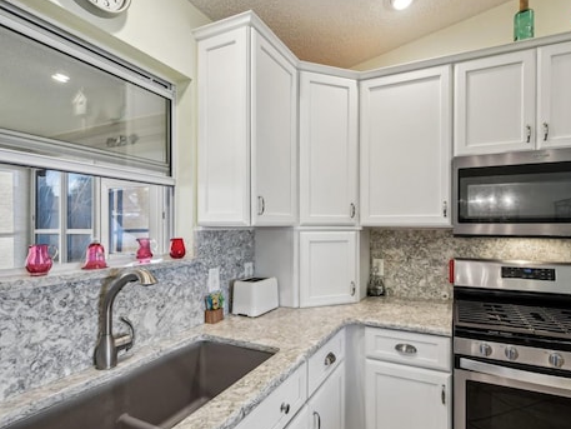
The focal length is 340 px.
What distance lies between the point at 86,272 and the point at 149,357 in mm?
410

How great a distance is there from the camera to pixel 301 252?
2.03 metres

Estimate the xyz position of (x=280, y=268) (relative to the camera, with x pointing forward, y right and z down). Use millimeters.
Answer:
(2082, -27, 335)

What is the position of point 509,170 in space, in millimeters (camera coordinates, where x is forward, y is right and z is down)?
(1776, 1196, -231)

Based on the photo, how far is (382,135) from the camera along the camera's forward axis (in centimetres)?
211

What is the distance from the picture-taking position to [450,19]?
222 cm

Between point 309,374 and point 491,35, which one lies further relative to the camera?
point 491,35

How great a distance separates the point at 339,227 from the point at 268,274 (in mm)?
537

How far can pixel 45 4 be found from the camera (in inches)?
46.2

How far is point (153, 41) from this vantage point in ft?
5.06

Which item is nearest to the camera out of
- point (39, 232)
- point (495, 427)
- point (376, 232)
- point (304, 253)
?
point (39, 232)

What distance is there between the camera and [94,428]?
3.63 ft

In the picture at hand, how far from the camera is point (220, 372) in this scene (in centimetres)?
148

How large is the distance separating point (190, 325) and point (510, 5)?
105 inches

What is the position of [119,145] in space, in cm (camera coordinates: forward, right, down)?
(152, -71, -29)

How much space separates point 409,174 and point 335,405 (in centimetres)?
136

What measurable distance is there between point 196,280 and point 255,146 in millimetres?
736

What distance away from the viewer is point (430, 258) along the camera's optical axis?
2.24 m

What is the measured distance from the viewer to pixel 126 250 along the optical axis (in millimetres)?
1565

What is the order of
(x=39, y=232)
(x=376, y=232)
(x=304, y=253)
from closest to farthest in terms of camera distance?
(x=39, y=232) < (x=304, y=253) < (x=376, y=232)

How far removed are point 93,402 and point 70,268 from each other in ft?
1.59

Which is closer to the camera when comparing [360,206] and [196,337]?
[196,337]

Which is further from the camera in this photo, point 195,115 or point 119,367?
point 195,115
